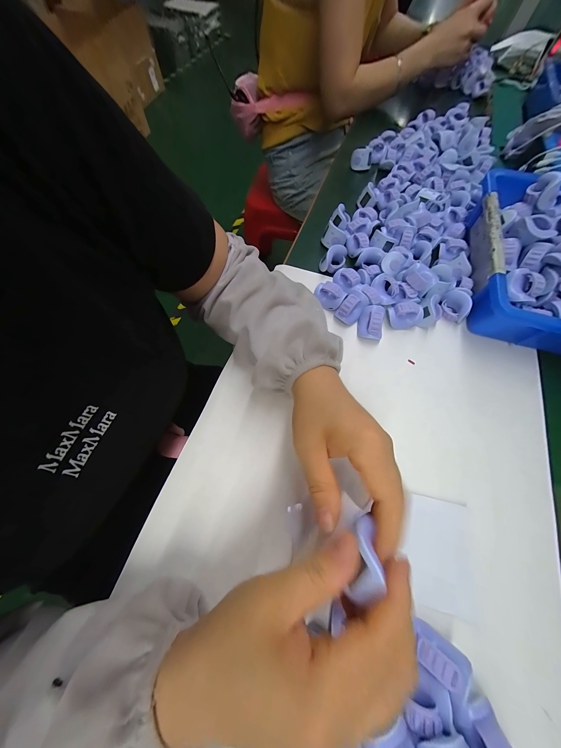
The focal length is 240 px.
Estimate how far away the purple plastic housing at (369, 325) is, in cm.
29.9
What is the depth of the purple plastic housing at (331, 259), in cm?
34.6
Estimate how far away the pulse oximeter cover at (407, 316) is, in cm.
31.0
